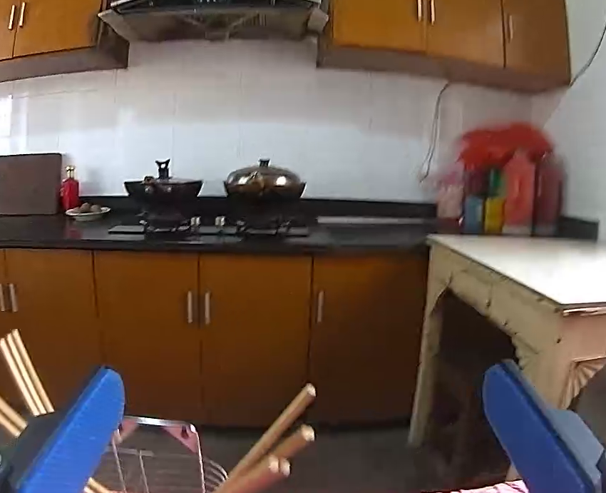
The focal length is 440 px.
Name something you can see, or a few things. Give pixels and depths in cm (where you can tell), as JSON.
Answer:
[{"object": "wooden chopsticks", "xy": [267, 458]}, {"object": "stove", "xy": [209, 226], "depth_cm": 156.7}, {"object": "kitchen cabinets", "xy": [209, 309], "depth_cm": 143.2}]

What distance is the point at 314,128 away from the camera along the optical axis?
75.37 inches

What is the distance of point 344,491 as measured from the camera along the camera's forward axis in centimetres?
124.5

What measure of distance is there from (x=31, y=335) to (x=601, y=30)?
256.0 centimetres

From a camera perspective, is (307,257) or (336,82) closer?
(307,257)

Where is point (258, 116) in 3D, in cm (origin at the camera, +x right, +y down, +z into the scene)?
(-19.8, -57.6, 188.4)

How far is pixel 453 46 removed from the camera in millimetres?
1535

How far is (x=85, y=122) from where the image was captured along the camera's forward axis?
1815 millimetres

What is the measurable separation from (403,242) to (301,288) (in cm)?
38.9

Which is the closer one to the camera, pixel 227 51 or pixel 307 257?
pixel 307 257

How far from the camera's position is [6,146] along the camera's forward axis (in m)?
1.793

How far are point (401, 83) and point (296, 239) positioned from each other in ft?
3.224

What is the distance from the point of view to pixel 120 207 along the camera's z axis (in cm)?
187.9

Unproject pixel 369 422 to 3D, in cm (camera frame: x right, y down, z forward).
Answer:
(25.9, 68.2, 159.8)

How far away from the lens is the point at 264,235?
1508 millimetres

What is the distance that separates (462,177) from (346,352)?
98.8 centimetres

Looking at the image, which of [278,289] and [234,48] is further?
[234,48]

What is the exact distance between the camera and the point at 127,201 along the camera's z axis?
6.188 feet
